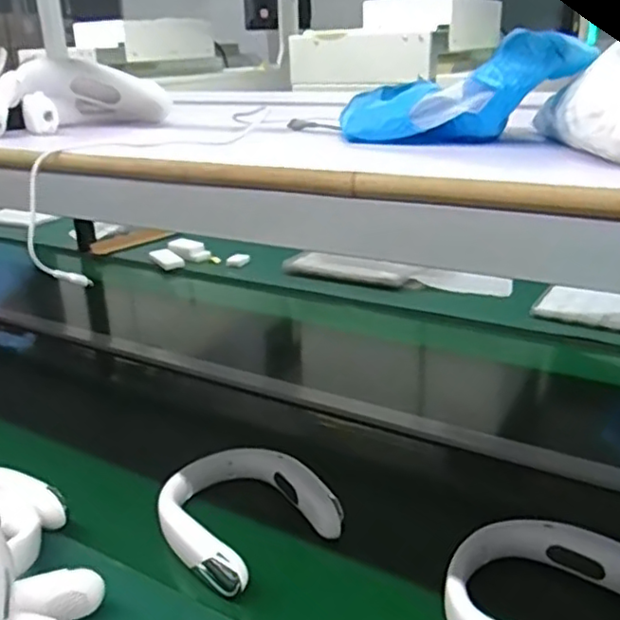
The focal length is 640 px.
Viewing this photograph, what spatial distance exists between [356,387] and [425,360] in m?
0.254

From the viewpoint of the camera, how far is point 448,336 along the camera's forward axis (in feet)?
6.481

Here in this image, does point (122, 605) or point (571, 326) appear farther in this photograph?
point (571, 326)

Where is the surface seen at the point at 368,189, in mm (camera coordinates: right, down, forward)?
(38, -79, 420)

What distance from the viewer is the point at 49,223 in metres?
2.159

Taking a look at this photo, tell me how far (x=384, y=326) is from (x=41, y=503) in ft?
4.527

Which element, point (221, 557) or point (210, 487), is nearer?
point (221, 557)

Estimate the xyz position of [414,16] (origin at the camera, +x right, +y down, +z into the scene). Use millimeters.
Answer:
(267, -749, 1643)

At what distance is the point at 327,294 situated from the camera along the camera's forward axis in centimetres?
175.4

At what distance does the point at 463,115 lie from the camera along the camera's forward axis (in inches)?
20.96

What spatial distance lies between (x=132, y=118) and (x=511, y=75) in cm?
56.2

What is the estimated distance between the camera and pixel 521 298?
1.565 m

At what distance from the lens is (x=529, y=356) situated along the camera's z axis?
5.756 ft

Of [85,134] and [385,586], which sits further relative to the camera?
[85,134]

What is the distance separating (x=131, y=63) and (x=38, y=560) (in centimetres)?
191.8

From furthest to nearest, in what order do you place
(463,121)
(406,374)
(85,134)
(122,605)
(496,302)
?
(406,374) > (496,302) > (85,134) > (122,605) > (463,121)

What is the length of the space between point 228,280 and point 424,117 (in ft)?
4.516

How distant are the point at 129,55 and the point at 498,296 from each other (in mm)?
1529

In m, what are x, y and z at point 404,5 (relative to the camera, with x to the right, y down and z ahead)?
(0.245, -0.793, 1.674)

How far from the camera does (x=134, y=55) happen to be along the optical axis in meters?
2.235

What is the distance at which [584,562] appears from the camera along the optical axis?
707 millimetres

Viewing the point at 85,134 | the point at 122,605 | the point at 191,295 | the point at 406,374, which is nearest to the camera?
the point at 122,605

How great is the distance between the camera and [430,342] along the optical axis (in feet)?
6.558
